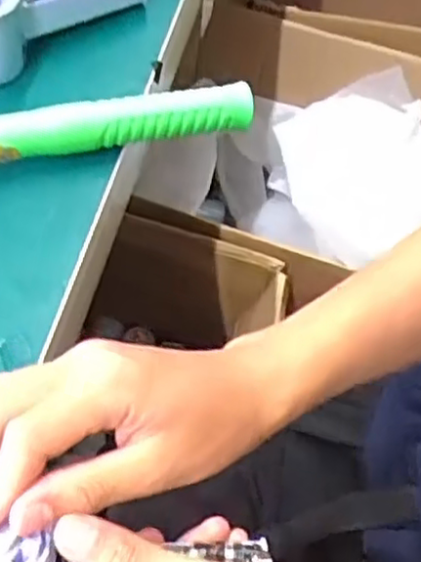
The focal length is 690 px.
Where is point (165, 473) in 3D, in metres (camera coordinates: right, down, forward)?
(-0.019, 0.081, 0.281)

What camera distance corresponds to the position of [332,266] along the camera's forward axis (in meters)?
0.815

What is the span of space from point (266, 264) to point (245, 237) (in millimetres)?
41

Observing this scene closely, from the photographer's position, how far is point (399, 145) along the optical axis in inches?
38.94

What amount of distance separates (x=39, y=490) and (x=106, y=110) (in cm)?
25.7

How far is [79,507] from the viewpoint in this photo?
0.265m

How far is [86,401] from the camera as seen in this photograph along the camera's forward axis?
267 millimetres

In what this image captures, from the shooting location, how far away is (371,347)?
1.162 ft

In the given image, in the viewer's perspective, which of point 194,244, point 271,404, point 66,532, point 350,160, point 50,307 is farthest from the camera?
point 350,160

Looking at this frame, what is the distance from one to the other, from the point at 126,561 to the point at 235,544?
0.208ft

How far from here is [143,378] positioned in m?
0.278

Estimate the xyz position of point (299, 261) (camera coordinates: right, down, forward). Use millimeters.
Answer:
(102, -22, 804)

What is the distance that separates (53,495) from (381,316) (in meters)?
0.187

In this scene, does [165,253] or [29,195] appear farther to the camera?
[165,253]

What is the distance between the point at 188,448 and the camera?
28.6cm

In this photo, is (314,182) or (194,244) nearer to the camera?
(194,244)

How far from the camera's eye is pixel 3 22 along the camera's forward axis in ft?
1.452

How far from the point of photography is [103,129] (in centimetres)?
43.6

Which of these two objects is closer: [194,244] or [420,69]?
[194,244]

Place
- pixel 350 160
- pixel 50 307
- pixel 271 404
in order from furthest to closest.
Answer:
pixel 350 160
pixel 50 307
pixel 271 404

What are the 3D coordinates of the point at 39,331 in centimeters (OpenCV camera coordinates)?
(-9.9, 3.0, 39.6)

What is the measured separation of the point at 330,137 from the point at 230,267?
0.282 m

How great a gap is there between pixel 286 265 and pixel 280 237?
0.900 ft
